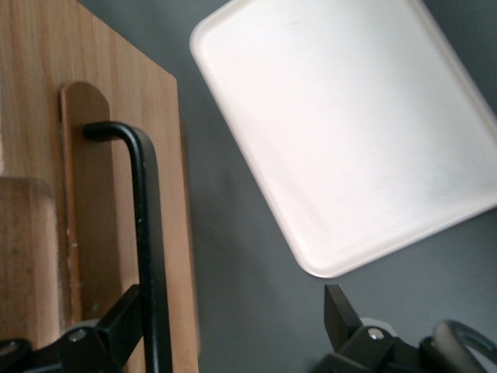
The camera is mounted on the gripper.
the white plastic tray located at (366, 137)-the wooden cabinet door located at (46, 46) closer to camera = wooden cabinet door
